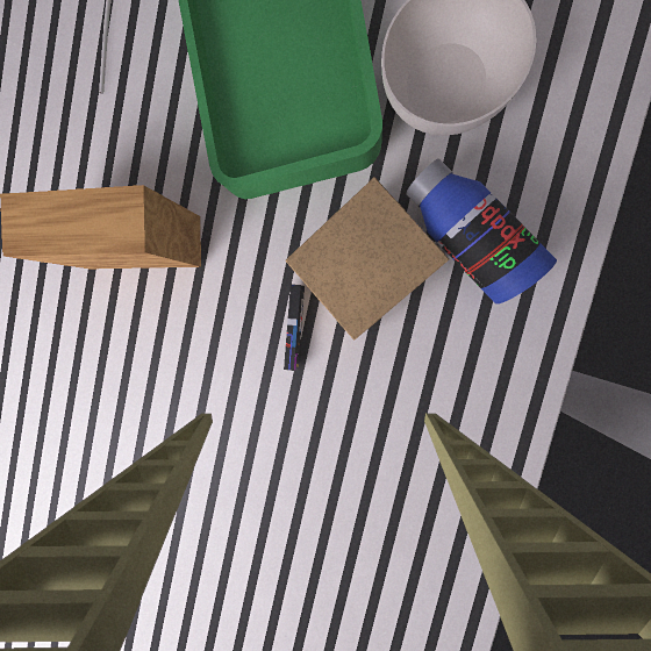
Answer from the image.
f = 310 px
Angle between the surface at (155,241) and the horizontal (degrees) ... 90°
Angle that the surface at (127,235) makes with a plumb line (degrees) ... 90°
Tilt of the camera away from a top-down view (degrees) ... 9°
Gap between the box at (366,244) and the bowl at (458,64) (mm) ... 45 millimeters
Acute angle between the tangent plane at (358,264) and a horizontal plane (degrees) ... 0°
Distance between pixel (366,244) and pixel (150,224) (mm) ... 147 millimeters
